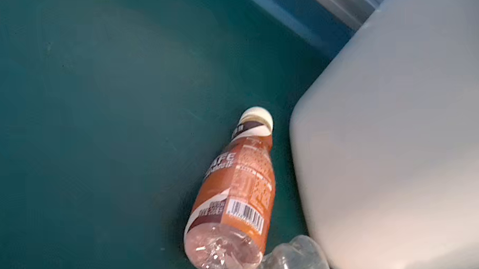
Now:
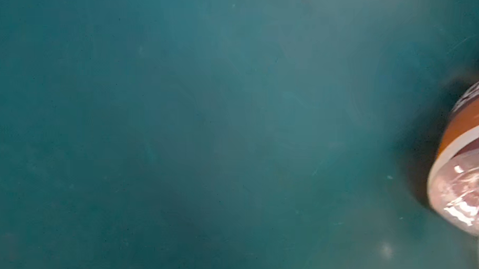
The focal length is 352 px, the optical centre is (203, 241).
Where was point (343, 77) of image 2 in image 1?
[106, 181]
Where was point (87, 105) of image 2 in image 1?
out of view
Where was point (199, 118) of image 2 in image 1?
out of view
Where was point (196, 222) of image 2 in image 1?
out of view
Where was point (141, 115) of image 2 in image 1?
out of view
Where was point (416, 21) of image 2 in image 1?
[171, 116]
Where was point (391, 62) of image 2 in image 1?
[151, 156]
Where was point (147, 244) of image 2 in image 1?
out of view
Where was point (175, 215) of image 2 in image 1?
out of view
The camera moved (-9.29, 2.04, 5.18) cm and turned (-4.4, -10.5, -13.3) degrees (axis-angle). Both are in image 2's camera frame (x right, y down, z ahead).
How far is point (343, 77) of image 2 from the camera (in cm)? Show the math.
In image 1: (106, 181)
Lens distortion: small, but non-square pixels can throw off triangulation
Depth by eye ≈ 20.8 cm
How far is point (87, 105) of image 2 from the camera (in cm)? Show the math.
In image 1: out of view, so can't triangulate
Depth by eye ≈ 15.0 cm
